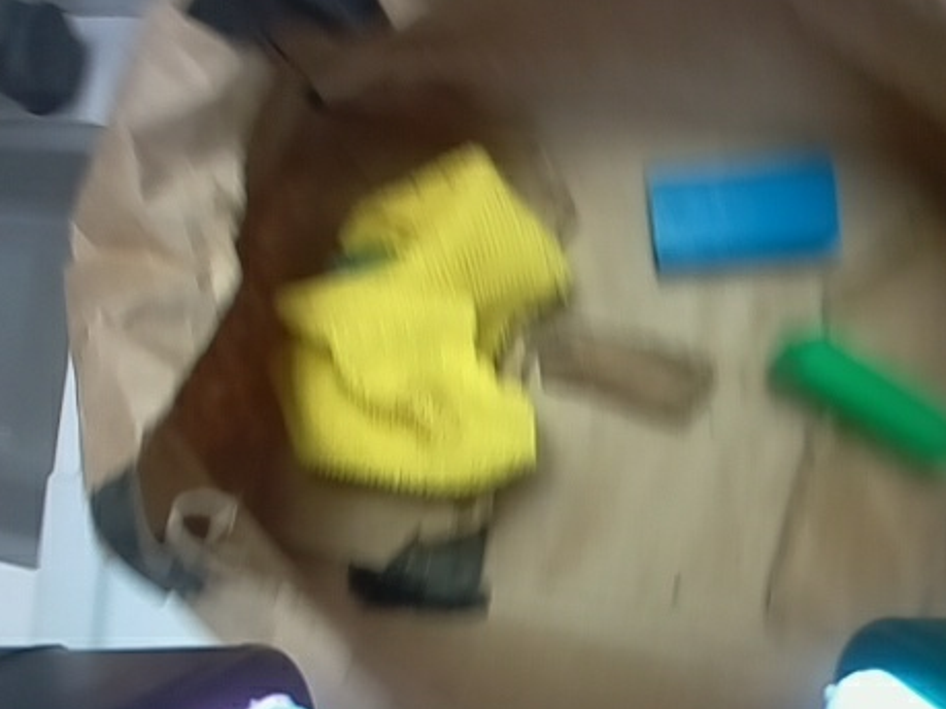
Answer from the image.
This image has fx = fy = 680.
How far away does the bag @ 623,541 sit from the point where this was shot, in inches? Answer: approximately 9.3 inches
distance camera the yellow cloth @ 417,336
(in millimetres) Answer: approximately 186 millimetres
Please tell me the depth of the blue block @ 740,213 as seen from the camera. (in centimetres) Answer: approximately 22.0 centimetres
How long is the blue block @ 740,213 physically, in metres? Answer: approximately 0.062 metres
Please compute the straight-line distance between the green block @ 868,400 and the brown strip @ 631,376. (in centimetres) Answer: approximately 7.4 centimetres
